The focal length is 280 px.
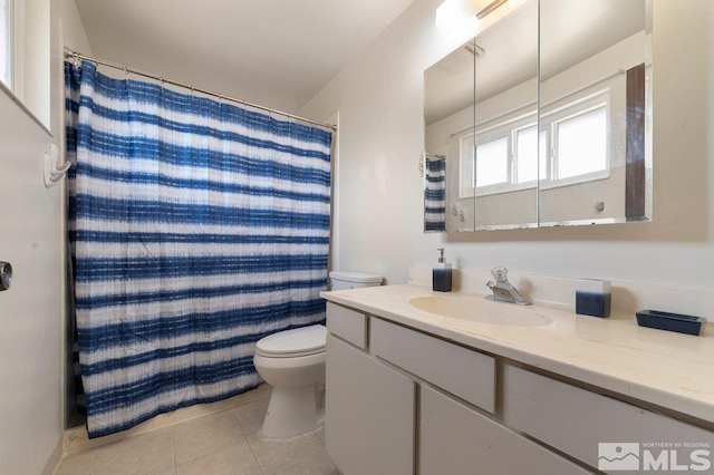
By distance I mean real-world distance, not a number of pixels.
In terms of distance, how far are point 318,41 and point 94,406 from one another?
2382mm

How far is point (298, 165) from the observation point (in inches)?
81.7

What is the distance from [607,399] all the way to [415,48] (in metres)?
1.68

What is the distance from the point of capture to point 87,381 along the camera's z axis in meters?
1.37

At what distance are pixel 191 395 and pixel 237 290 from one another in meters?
0.66

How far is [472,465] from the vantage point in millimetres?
656

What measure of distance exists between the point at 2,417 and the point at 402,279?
1522 millimetres

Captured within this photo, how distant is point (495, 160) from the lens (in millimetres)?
1182

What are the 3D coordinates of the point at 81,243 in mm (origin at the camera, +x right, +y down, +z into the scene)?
(-1344, 30, 1368)

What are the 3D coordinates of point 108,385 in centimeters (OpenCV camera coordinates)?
(-126, 75, 142)

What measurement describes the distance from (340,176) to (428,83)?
0.96 m

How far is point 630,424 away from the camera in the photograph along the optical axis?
1.44ft

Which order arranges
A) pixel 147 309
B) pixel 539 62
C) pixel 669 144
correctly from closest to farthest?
pixel 669 144
pixel 539 62
pixel 147 309

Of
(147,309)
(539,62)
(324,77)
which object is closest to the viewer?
(539,62)

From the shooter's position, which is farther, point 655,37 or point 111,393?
point 111,393

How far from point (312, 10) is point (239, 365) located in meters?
2.19

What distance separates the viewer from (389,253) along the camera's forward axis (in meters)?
1.68

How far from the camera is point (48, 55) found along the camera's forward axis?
1.17 metres

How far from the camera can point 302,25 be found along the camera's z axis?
1.67 m

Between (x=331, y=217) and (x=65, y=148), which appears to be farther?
(x=331, y=217)

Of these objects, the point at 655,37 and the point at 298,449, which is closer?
the point at 655,37

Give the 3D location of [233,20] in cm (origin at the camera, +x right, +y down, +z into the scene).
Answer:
(-72, -127, 164)

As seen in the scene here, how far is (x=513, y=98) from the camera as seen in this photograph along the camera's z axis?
1114 millimetres
